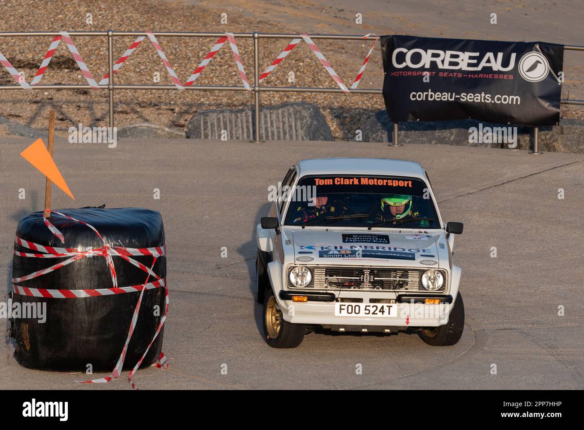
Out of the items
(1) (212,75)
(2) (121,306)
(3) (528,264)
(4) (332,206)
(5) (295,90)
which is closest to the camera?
(2) (121,306)

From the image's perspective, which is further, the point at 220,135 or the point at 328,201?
the point at 220,135

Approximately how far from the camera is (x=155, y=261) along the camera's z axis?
723 centimetres

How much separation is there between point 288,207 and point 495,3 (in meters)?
33.3

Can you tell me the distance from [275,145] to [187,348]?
845cm

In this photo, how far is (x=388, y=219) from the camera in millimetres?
8664

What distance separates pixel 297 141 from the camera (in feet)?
54.2

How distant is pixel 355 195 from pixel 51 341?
336cm

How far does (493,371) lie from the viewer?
7.53 m

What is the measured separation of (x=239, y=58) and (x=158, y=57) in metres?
11.8

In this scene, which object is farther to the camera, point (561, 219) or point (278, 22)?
point (278, 22)

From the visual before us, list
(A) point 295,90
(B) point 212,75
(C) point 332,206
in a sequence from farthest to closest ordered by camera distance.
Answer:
(B) point 212,75 > (A) point 295,90 > (C) point 332,206

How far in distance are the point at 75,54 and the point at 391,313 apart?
10.3 metres

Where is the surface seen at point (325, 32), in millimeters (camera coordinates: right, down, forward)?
(1156, -6230, 30422)

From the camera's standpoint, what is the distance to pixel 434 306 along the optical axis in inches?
305

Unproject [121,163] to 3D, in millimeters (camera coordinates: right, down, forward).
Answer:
(-2887, -865, 15078)

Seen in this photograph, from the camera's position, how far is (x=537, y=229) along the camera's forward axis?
40.6 feet

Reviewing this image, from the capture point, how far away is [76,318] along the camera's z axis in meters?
6.91

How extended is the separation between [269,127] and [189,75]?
979 cm

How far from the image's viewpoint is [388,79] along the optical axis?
15250mm

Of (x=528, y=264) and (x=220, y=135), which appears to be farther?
(x=220, y=135)

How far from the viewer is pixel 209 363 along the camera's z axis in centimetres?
763

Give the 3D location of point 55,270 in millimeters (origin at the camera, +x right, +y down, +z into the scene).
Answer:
(-1828, 430, 6887)
